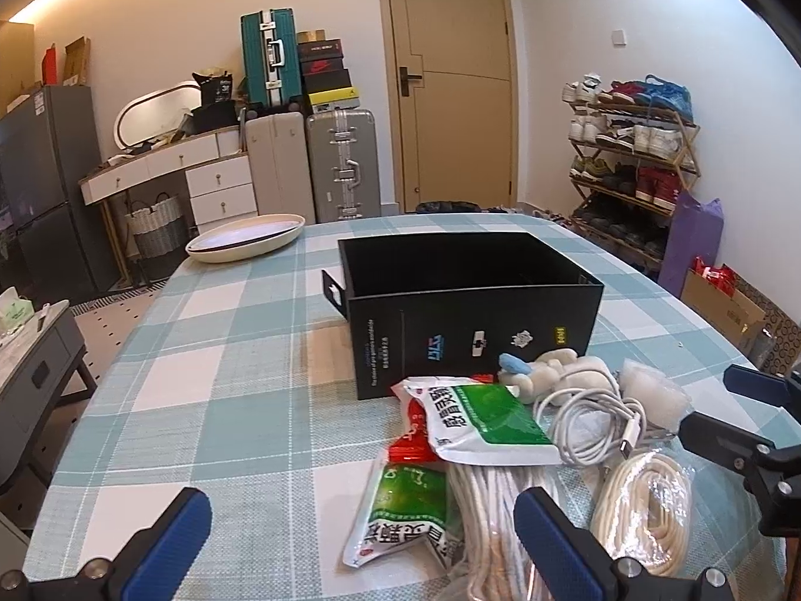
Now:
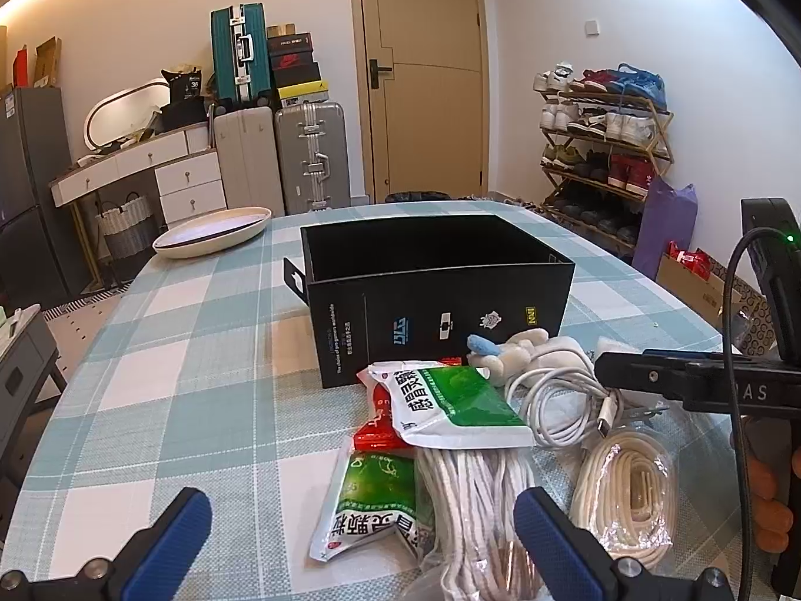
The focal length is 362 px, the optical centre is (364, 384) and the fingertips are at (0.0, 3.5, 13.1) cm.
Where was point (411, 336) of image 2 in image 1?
[445, 352]
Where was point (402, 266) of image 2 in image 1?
[439, 284]
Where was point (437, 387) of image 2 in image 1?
[470, 405]
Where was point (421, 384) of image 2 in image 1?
[455, 400]
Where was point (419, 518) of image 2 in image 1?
[449, 530]
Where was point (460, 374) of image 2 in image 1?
[492, 393]
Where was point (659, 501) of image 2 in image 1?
[675, 520]
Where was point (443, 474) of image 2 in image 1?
[474, 488]
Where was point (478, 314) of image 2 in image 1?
[510, 332]
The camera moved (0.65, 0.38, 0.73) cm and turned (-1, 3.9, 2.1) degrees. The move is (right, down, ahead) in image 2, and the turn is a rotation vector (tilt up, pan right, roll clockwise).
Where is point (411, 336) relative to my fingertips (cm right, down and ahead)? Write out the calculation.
Match in image 1: (445, 352)
Lens distortion: small
Without the rotation = (445, 352) rotated by (1, -3.9, -2.1) degrees = (418, 344)
Disparity in y = 344 - 336 = 8 px, too small to triangulate
Depth by eye ≈ 21.9 cm
Right of the camera = (x - centre x) · depth / focal length = (411 - 364) · 21.9 / 362 = 2.8 cm
Down from the camera = (y - centre y) · depth / focal length = (336 - 384) · 21.9 / 362 = -2.9 cm
From the fingertips = (right, down, depth) - fingertips = (2.8, -2.9, 21.9) - (0.0, 3.5, 13.1) = (2.8, -6.4, 8.8) cm
Between the fingers? no
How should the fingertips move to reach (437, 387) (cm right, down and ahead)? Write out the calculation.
Match in image 1: (470, 405)
Lens distortion: small
Without the rotation = (470, 405) rotated by (1, -3.9, -2.1) degrees = (444, 395)
Disparity in y = 395 - 387 = 8 px, too small to triangulate
Depth by eye ≈ 17.0 cm
Right of the camera = (x - centre x) · depth / focal length = (437 - 364) · 17.0 / 362 = 3.4 cm
Down from the camera = (y - centre y) · depth / focal length = (387 - 384) · 17.0 / 362 = 0.1 cm
From the fingertips = (right, down, depth) - fingertips = (3.4, 0.1, 17.0) - (0.0, 3.5, 13.1) = (3.4, -3.4, 3.9) cm
Between the fingers? no
